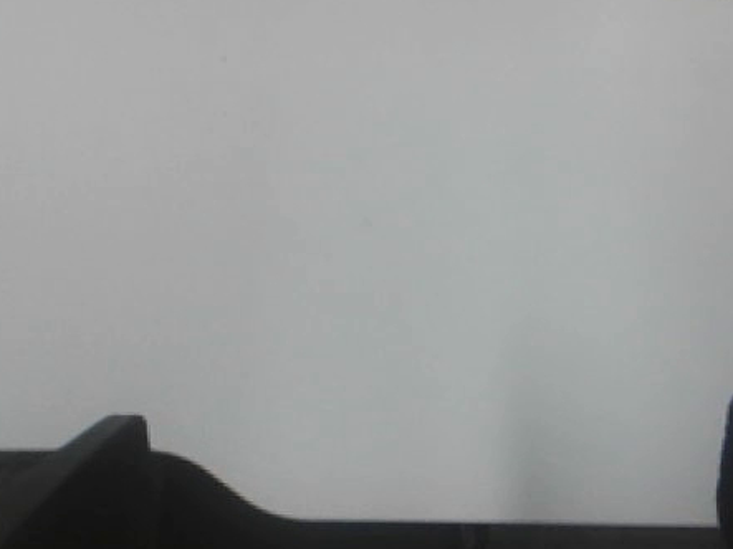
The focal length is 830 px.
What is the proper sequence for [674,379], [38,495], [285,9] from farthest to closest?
[285,9]
[674,379]
[38,495]

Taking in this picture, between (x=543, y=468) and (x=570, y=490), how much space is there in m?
0.012

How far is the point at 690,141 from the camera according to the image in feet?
1.055

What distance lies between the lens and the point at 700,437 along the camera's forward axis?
295mm

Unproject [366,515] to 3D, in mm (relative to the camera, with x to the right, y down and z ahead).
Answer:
(0, 88, 306)

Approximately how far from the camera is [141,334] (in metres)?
0.335

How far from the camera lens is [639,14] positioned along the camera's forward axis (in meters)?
0.337

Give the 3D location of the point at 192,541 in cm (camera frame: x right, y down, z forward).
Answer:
(-6.2, 9.6, 30.9)

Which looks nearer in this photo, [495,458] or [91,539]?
[91,539]

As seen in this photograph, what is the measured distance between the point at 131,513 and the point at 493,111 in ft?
0.845

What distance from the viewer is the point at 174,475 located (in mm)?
318

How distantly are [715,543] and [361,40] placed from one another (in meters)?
0.239

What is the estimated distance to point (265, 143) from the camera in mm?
348

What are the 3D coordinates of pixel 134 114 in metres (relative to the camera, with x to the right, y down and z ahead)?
(-0.098, -0.068, 0.359)

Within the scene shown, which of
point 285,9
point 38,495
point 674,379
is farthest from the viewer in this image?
point 285,9

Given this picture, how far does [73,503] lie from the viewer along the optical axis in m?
0.099

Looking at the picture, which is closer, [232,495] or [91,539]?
[91,539]

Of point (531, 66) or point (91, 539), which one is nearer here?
point (91, 539)

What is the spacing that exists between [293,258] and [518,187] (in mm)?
95

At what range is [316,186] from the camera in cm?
34.0

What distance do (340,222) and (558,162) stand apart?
0.300ft

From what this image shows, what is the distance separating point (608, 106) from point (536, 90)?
0.030 m

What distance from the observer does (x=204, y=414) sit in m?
0.324
